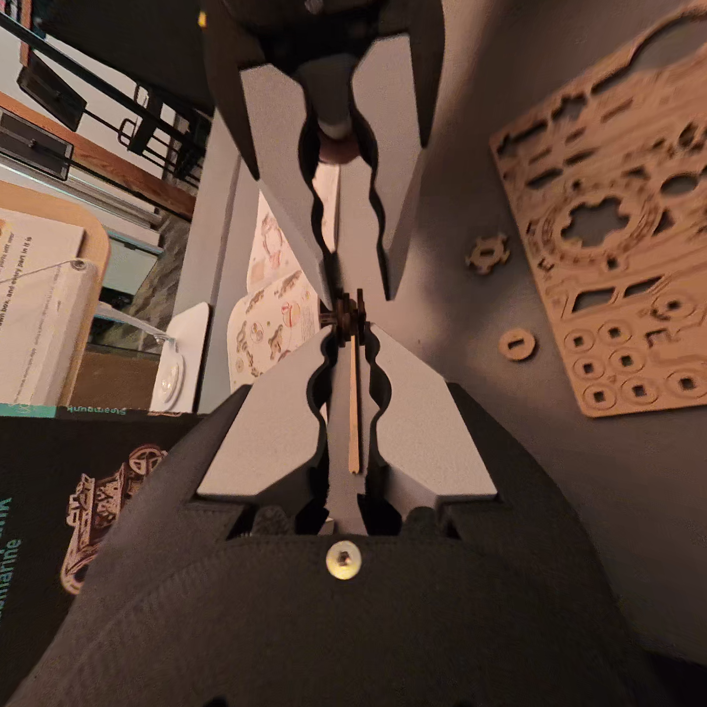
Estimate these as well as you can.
the point at (x=635, y=623) depth (from camera): 0.102 m
the point at (x=517, y=478) depth (from camera): 0.067 m
the point at (x=557, y=394) depth (from camera): 0.131 m
